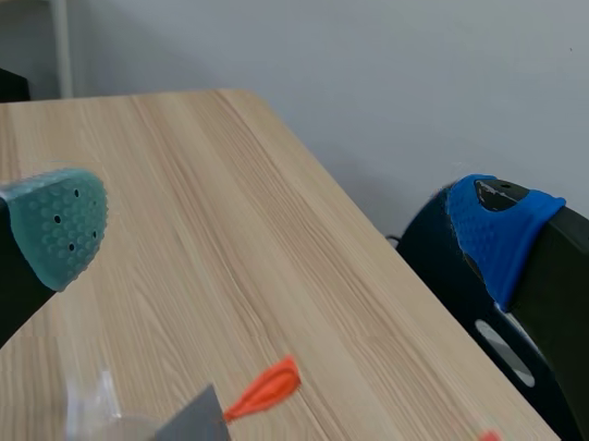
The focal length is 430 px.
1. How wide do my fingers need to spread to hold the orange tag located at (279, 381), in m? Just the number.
0.017
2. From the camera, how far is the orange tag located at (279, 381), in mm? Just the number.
234
